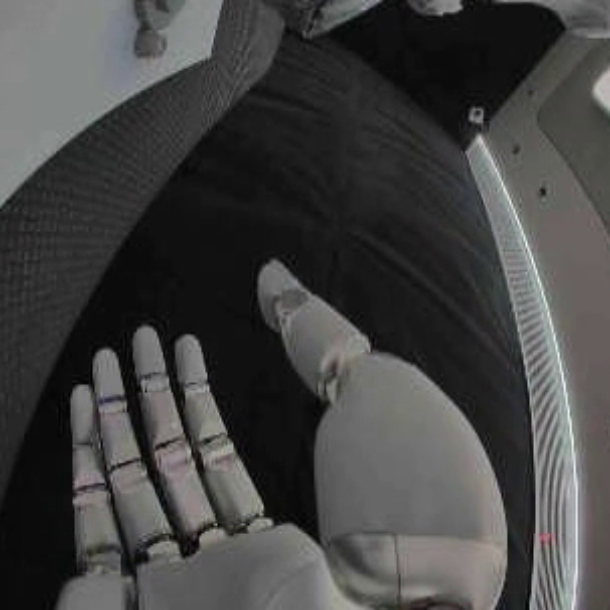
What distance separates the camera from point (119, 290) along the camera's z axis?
25.4 centimetres

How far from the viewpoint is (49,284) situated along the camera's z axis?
153mm

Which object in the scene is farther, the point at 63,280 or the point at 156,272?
the point at 156,272

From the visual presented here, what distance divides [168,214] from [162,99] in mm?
124

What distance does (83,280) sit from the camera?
207mm

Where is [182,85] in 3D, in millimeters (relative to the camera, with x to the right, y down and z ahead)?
(-131, -208, 258)

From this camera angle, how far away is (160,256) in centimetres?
29.3

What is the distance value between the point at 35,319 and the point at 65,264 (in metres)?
0.045

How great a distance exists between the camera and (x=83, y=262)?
197mm

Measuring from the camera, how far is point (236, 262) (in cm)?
34.4

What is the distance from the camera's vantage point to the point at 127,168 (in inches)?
8.73

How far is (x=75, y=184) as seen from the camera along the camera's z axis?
0.497ft

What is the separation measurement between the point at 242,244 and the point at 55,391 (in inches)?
10.36

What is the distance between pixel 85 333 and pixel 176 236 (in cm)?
14.5

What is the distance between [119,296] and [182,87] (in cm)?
20.6

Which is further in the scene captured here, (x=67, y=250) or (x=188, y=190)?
(x=188, y=190)

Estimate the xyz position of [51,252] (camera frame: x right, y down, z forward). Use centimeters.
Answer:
(-18.6, -4.2, 14.5)

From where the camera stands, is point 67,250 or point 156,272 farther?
point 156,272

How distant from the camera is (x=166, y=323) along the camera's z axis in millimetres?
273

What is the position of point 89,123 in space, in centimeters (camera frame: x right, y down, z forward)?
(-14.6, -11.3, 14.1)

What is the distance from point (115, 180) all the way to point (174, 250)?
0.353 ft
